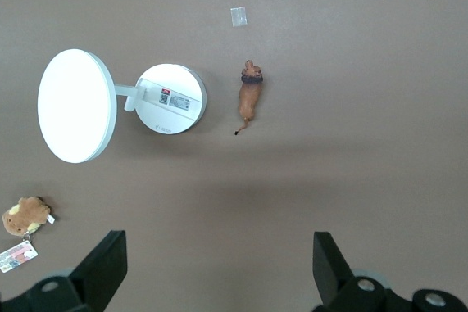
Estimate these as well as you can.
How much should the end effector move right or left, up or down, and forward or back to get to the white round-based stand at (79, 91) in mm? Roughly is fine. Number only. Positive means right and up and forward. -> [-153, 76, 160]
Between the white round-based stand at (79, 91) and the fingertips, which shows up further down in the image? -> the fingertips
